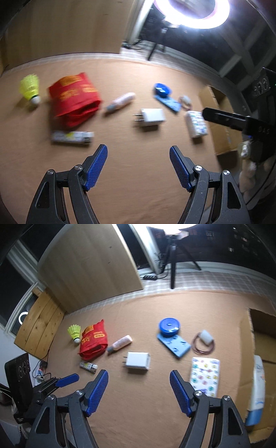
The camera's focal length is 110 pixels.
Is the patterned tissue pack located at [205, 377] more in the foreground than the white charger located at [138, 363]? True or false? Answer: True.
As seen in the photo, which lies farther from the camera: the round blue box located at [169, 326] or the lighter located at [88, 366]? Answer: lighter
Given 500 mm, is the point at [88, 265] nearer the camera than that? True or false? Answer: True.
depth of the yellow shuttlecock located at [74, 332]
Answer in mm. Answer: 377
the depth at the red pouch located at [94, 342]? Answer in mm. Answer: 290
